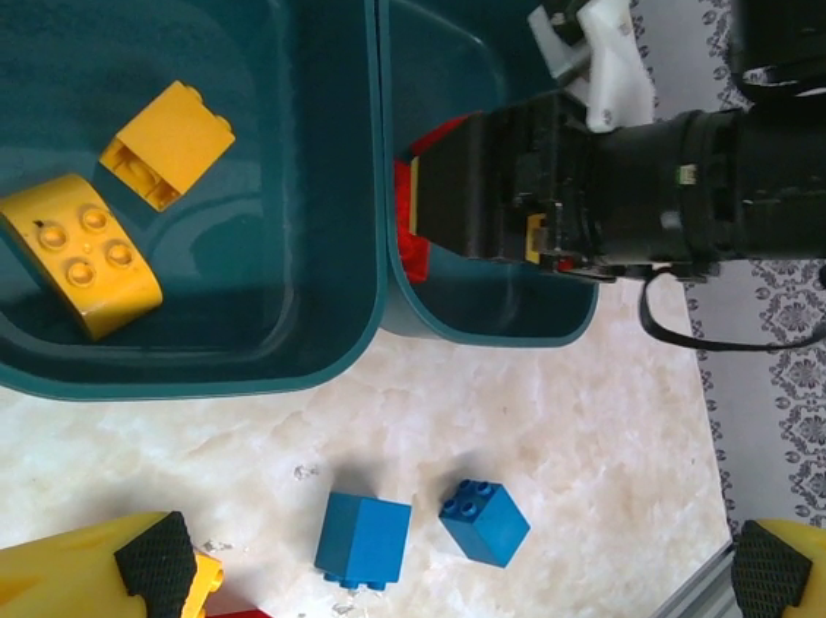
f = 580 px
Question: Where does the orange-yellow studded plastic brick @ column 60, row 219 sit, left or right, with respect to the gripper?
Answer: Left

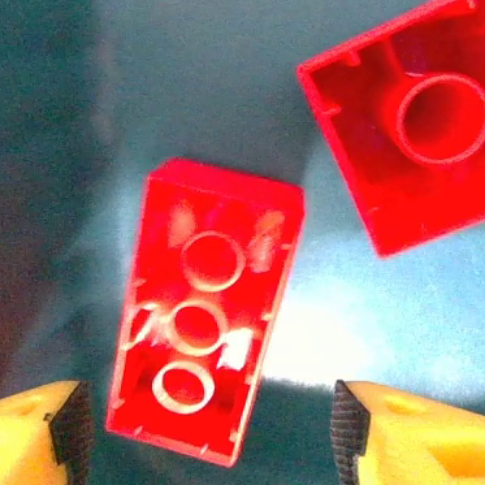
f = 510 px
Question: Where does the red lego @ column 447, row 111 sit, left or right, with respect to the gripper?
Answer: Right

